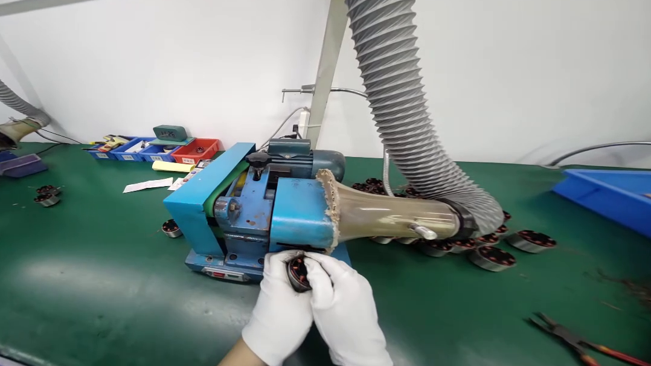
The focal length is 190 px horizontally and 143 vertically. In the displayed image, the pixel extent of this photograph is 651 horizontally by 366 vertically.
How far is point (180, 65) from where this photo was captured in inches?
20.17

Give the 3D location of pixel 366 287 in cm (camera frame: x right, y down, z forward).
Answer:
(3.7, 14.5, 23.8)

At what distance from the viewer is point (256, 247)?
0.905 ft

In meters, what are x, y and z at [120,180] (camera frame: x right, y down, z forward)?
(-0.817, -0.006, 0.527)

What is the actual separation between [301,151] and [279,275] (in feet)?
1.06

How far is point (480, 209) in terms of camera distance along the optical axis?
0.36m

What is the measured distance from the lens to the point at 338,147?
79.9 cm

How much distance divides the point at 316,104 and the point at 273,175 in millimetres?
355

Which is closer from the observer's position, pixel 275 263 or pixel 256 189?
pixel 275 263

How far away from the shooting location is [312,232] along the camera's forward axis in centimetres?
23.9

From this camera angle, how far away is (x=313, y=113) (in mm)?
603

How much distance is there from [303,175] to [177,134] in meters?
0.60

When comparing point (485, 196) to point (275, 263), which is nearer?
point (275, 263)

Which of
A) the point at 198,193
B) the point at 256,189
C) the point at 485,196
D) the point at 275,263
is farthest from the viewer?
the point at 485,196

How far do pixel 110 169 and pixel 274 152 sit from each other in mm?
791

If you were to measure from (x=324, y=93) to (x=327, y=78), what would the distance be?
4.3cm

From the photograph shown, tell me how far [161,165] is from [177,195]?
52.4 cm

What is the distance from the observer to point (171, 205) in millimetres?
176

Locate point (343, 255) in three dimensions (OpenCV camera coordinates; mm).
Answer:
(25, 165, 372)

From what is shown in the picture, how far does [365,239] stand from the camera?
1.576 ft

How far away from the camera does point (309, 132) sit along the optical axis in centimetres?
64.4

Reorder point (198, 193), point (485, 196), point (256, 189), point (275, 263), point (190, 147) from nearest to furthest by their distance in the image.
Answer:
point (198, 193)
point (275, 263)
point (256, 189)
point (485, 196)
point (190, 147)

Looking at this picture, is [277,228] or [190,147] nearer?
[277,228]
